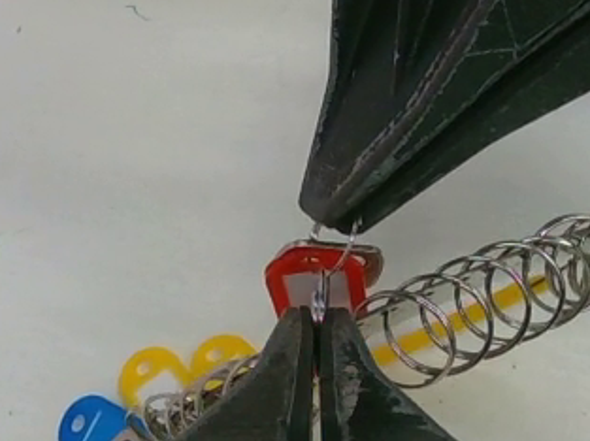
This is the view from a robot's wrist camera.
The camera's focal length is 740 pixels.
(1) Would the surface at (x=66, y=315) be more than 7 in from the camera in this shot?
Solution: yes
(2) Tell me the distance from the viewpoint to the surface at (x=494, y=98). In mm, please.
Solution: approximately 120 mm
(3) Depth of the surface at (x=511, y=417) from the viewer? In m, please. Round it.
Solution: approximately 0.23 m
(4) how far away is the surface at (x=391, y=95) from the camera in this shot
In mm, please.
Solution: approximately 130 mm
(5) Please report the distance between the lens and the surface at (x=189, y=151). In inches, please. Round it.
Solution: approximately 12 in
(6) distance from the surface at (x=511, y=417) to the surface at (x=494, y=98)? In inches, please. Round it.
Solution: approximately 5 in
